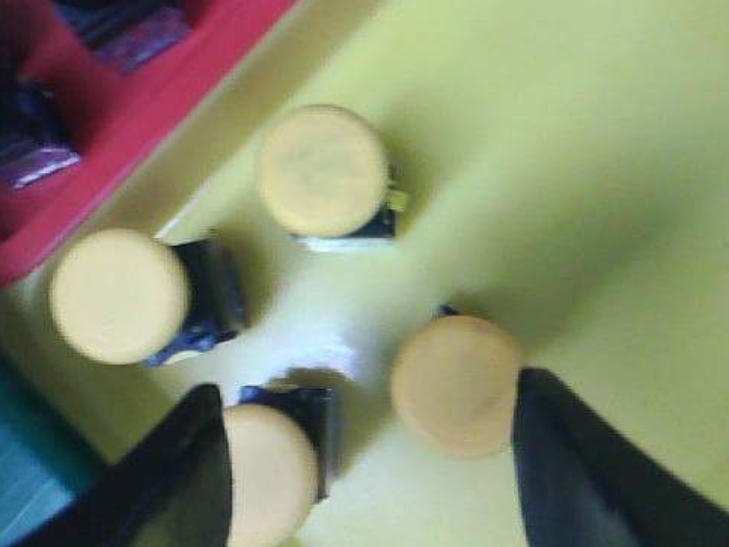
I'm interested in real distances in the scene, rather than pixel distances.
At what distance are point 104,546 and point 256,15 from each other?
216mm

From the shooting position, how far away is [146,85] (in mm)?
287

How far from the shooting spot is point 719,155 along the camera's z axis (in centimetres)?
26.5

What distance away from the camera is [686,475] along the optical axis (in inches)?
10.35

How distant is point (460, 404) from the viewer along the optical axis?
20.4 cm

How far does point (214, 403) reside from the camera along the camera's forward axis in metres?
0.106

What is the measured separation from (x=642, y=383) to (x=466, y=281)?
0.071 metres

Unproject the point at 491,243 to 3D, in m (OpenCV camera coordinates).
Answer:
(0.047, -0.011, 0.273)

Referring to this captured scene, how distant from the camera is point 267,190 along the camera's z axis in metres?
0.208

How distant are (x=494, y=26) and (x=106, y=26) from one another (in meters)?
0.140

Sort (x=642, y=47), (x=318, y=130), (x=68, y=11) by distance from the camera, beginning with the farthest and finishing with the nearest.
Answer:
(x=642, y=47)
(x=68, y=11)
(x=318, y=130)

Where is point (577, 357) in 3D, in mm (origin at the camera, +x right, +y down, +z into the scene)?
(76, 30, 268)

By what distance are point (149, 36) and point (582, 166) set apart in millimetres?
166

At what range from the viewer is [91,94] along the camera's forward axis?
11.36 inches

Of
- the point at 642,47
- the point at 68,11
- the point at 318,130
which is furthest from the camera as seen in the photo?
the point at 642,47

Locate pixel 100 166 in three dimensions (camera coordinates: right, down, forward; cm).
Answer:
(-9.2, -3.7, 25.6)

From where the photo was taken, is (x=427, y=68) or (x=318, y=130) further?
(x=427, y=68)

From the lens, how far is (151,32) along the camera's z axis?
0.269 m

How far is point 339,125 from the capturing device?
207 millimetres

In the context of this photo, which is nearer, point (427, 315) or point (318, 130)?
point (318, 130)

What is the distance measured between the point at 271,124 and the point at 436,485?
14.7 cm

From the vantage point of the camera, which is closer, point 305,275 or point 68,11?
point 68,11

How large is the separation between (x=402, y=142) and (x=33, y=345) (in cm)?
15.0
